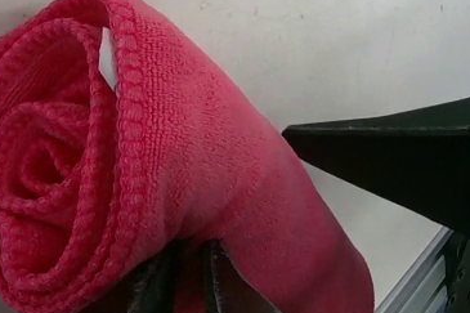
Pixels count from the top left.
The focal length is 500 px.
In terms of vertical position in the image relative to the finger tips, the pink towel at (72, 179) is further up.
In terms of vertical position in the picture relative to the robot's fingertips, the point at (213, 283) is further down.
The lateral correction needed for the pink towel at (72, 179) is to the left.
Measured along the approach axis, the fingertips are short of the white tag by 1cm.
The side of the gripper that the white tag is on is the left.
